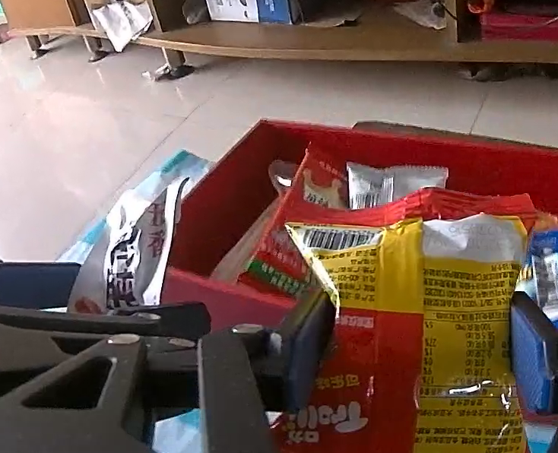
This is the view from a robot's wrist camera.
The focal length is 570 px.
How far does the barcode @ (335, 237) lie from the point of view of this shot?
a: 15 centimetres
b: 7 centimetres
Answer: a: 15 centimetres
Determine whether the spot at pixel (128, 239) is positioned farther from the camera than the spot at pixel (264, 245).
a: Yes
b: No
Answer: b: No
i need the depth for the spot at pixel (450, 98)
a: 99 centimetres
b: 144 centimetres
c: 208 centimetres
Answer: a: 99 centimetres
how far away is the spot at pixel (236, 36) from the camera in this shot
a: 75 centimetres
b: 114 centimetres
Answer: b: 114 centimetres
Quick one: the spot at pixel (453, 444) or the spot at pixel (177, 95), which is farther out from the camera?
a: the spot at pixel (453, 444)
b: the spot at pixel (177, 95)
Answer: b: the spot at pixel (177, 95)
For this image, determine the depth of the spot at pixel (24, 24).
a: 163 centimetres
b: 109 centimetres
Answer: a: 163 centimetres
